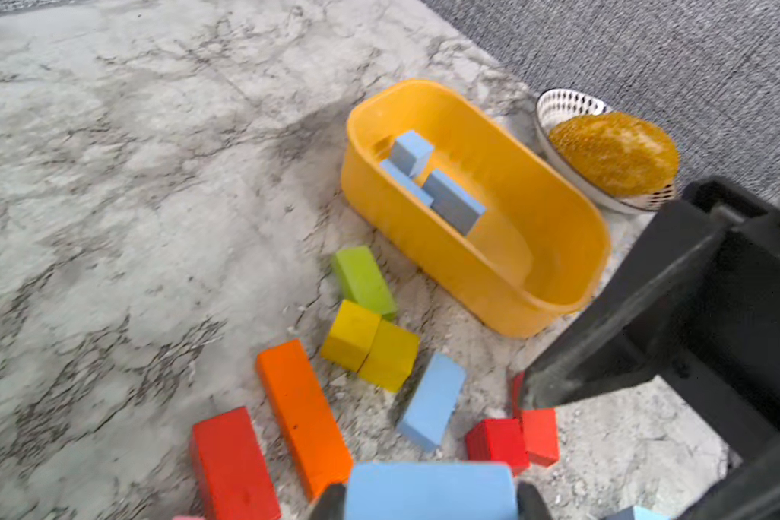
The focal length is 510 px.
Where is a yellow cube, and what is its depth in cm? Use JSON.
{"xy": [354, 326], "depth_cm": 33.6}
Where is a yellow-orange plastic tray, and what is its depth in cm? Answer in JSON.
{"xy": [527, 265], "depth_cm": 48.6}
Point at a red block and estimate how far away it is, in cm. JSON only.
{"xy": [243, 509], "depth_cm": 24.9}
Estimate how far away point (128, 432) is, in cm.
27.4
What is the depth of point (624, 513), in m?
0.342
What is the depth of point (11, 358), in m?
0.273
